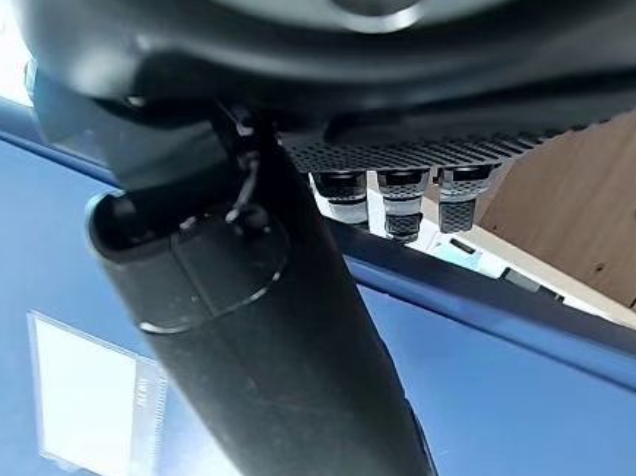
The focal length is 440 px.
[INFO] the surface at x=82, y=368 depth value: 7.0 inches
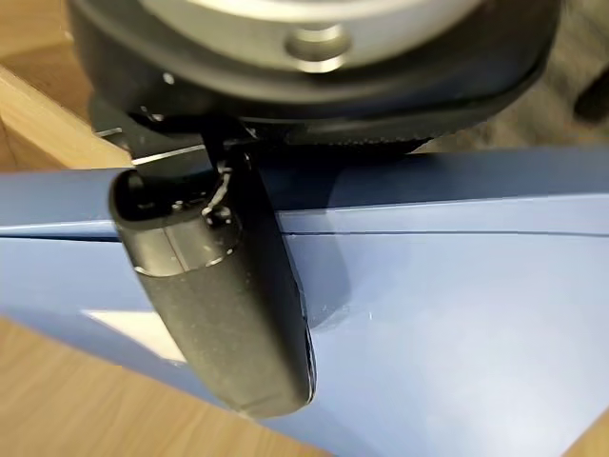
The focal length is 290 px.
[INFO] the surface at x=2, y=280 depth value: 5.3 inches
